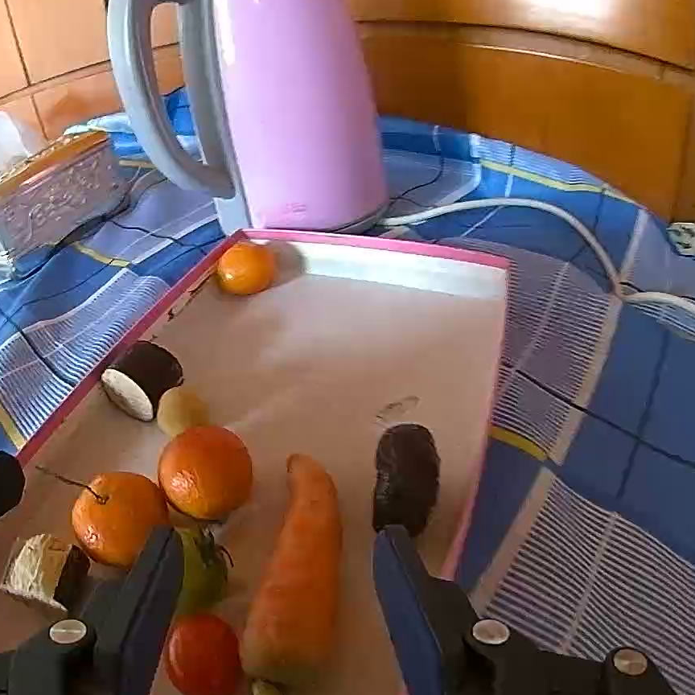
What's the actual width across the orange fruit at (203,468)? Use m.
0.036 meters
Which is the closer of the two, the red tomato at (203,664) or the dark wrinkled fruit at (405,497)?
the red tomato
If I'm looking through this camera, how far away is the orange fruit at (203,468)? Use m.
0.183 meters
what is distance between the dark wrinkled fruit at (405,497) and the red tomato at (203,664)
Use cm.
8.6 centimeters
